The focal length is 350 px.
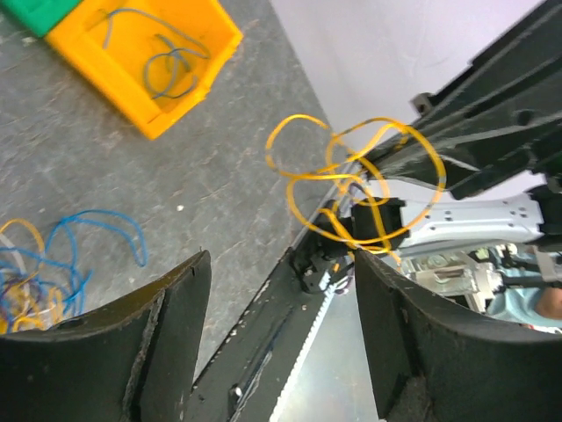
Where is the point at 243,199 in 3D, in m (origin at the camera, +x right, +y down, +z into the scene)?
(-0.059, -0.018, 0.478)

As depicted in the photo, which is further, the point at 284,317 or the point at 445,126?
the point at 284,317

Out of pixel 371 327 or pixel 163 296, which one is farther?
pixel 371 327

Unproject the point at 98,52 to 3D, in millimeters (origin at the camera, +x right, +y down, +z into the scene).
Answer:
(-167, -142, 303)

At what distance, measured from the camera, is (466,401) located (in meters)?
0.06

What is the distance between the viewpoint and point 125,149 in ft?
1.16

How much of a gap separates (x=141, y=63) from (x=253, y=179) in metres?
0.20

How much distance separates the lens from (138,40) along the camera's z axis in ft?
1.28

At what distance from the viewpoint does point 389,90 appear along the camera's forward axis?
71.3 cm

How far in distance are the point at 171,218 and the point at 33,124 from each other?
0.15 metres

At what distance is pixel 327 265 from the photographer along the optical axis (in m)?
0.58

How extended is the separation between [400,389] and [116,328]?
0.07 meters

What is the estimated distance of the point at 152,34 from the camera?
40.8cm

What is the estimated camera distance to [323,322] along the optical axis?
0.56 metres

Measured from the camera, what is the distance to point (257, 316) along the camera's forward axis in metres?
0.44

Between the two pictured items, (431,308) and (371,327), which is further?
(371,327)

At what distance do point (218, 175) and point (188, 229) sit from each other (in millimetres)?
92
